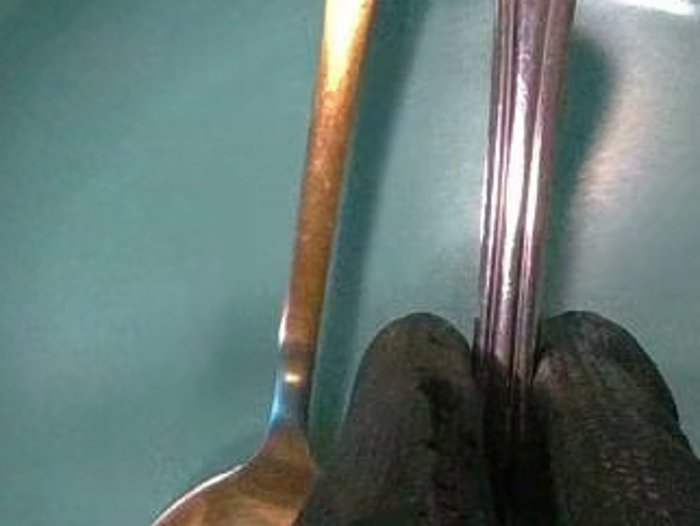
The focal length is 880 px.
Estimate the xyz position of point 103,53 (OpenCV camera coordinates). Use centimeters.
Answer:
(-3.5, -3.0, 13.1)

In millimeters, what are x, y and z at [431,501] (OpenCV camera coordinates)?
(6, 18, 66)

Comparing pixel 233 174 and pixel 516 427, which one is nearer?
pixel 516 427

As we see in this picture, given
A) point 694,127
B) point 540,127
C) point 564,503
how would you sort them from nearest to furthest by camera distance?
point 564,503
point 540,127
point 694,127

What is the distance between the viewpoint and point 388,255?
11.6 centimetres

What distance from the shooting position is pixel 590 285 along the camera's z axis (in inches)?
4.42

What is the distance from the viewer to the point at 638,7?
11.8 cm

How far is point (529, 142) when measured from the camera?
0.09m

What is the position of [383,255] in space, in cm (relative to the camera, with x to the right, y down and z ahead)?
(0.5, -0.1, 11.7)

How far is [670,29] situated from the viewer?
0.383 feet

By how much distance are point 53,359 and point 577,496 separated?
8.2cm

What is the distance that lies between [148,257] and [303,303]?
0.03m

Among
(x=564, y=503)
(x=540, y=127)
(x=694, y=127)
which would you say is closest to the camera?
(x=564, y=503)

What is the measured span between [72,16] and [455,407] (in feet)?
0.28

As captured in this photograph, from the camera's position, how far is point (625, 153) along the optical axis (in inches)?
4.53

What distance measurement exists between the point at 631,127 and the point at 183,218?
63 millimetres

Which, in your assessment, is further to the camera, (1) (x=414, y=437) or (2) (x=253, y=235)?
(2) (x=253, y=235)

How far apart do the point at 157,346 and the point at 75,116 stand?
0.117 ft

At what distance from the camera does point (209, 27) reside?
0.13 meters

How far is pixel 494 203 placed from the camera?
0.10 meters

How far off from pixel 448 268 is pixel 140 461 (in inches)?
1.92

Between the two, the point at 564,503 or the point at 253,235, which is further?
the point at 253,235

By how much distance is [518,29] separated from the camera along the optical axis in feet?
0.30
